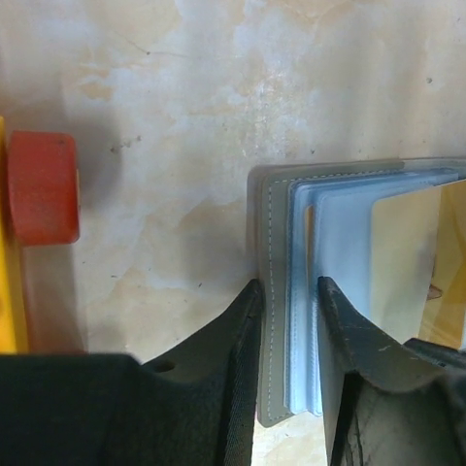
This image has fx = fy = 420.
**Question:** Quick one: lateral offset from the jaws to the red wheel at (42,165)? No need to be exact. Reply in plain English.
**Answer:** To be in line with the red wheel at (42,165), the fingertips should slide 5 cm left.

